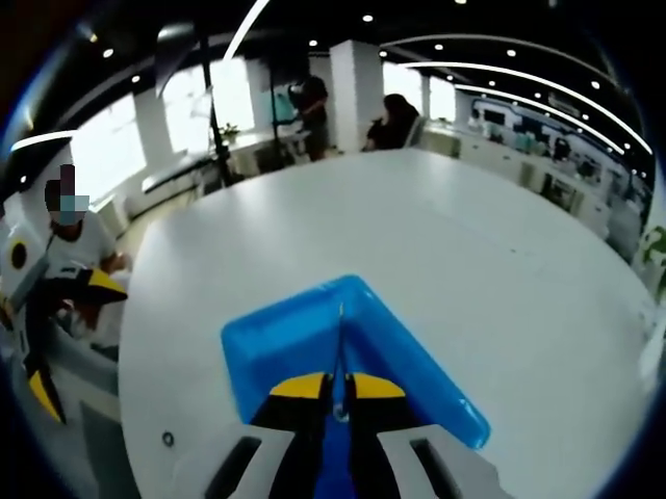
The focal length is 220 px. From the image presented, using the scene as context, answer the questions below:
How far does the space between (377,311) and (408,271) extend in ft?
0.409

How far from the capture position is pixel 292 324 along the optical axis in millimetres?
183

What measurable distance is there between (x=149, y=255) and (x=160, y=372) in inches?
12.31

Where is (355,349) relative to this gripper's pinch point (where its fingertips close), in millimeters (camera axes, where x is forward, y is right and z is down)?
(64, 14, 13)

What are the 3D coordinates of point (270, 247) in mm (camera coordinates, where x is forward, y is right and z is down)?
(328, -101, -29)

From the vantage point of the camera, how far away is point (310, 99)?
5.672 feet

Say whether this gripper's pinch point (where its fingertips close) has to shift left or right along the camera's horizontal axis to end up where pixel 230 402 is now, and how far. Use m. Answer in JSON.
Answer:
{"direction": "left", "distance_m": 0.097}

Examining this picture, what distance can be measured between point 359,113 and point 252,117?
6.242ft

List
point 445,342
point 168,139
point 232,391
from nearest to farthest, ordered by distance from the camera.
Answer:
point 232,391 → point 445,342 → point 168,139

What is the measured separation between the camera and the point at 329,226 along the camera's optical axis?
1.202 ft

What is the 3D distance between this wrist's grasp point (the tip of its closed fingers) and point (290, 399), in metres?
0.058

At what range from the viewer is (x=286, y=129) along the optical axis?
1871mm

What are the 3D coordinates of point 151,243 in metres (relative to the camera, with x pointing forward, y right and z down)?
(0.390, -0.440, -0.055)

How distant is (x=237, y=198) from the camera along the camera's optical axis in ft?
1.709

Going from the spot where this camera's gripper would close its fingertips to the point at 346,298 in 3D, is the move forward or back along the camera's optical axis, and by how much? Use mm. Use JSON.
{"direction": "forward", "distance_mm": 70}

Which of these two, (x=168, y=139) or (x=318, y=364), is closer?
(x=318, y=364)

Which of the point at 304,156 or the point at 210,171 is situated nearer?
the point at 210,171

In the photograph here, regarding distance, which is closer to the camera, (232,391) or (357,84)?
(232,391)

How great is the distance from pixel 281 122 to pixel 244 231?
5.247 ft

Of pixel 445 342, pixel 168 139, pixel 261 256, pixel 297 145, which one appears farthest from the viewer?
pixel 168 139

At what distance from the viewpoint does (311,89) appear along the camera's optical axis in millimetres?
1663

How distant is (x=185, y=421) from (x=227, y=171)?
0.862 metres

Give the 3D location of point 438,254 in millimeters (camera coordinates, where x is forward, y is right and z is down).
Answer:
(294, 148, -18)

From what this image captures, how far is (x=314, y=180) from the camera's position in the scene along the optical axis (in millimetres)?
567

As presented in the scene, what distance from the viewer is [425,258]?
0.947ft

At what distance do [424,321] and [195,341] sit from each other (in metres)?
0.250

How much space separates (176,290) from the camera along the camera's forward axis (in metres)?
0.264
